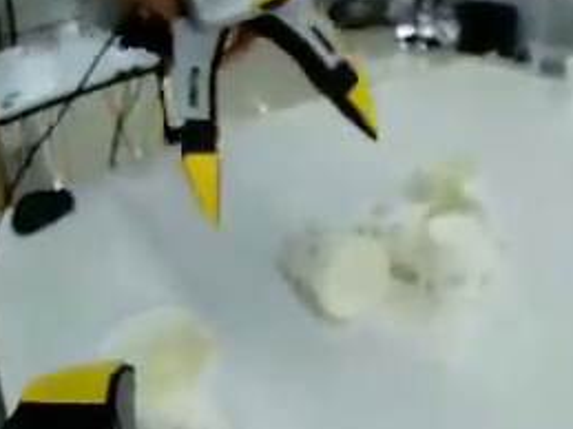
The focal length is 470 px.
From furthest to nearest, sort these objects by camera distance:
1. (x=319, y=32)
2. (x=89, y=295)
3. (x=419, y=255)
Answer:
1. (x=89, y=295)
2. (x=419, y=255)
3. (x=319, y=32)

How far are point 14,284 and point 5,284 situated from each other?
15 millimetres

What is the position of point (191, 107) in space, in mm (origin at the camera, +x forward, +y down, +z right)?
(289, -66, -62)

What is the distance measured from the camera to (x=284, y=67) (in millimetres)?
4255

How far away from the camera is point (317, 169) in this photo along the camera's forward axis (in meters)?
0.641

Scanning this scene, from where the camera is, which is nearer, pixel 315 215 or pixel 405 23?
pixel 315 215

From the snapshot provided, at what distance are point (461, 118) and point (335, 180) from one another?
0.312 meters

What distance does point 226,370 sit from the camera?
360mm

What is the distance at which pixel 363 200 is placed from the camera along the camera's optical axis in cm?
56.2

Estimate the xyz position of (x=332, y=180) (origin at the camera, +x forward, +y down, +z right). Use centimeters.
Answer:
(61.3, -4.5, 6.1)

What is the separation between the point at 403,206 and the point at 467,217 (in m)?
0.071

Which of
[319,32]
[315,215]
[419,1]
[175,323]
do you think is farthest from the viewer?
[419,1]

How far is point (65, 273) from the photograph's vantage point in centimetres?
48.3

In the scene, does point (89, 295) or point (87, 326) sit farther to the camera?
point (89, 295)

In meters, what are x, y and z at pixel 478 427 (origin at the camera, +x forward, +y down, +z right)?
(0.282, 0.153, 0.124)

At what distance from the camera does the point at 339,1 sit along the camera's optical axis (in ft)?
17.561

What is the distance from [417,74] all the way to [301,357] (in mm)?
852

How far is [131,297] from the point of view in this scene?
1.459 feet

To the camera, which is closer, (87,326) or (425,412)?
(425,412)

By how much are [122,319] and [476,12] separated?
460.7 centimetres

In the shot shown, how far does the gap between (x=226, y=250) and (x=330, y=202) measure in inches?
5.74

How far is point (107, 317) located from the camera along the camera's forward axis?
1.379ft

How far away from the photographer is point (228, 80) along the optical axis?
157.02 inches
